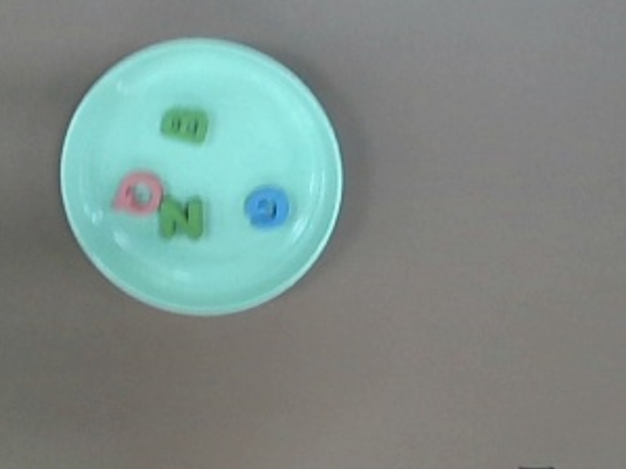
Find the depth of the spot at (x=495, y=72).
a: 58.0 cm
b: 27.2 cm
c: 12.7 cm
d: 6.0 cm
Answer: a
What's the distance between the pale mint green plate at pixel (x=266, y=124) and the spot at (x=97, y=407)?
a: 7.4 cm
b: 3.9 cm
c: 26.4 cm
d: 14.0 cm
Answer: c
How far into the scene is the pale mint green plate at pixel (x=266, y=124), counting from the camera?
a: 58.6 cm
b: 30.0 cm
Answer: a
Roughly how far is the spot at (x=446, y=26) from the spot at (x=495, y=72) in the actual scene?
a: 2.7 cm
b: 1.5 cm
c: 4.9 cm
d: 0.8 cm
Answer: c
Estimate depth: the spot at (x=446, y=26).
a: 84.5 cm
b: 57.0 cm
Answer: b
